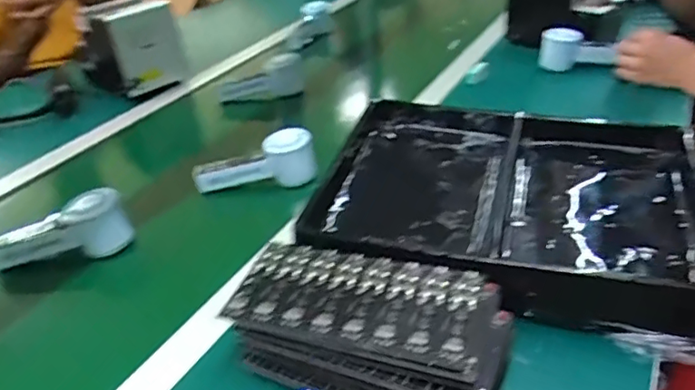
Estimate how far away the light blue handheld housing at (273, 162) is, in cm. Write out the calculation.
Edge pixels: (191, 173), (315, 153)
Actual size ≈ 16.5 cm
Size in the image = √((315 - 191)² + (173 - 153)²) = 126 px
Focal length ≈ 570 px
Depth = focal length × actual size / size in the image = 570 × 16.5 / 126 = 74.6 cm
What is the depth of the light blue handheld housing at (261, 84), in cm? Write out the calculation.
Edge pixels: (218, 88), (304, 75)
Actual size ≈ 16.0 cm
Size in the image = √((304 - 218)² + (88 - 75)²) = 87 px
Depth = focal length × actual size / size in the image = 570 × 16.0 / 87 = 104.8 cm
